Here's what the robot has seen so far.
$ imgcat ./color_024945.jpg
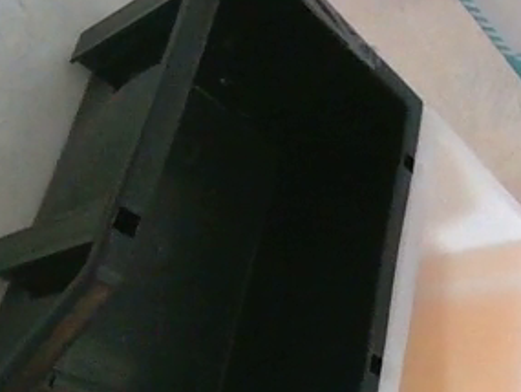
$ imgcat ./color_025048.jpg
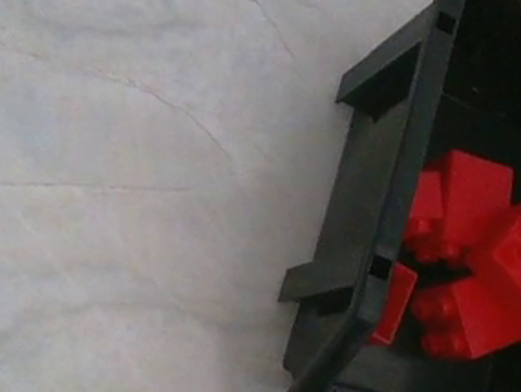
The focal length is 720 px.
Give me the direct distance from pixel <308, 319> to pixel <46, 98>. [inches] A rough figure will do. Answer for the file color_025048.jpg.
approx 5 inches
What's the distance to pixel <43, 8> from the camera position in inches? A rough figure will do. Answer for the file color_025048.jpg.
Estimated at 11 inches.
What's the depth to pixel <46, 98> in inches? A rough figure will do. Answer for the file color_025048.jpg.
Depth: 11 inches.
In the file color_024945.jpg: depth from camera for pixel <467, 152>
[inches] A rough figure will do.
Depth: 13 inches.
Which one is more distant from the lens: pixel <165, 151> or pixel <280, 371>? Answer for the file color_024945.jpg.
That would be pixel <280, 371>.
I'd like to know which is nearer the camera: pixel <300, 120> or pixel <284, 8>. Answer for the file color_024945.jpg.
Closer: pixel <284, 8>
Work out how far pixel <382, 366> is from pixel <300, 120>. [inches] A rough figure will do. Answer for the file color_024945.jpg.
roughly 5 inches
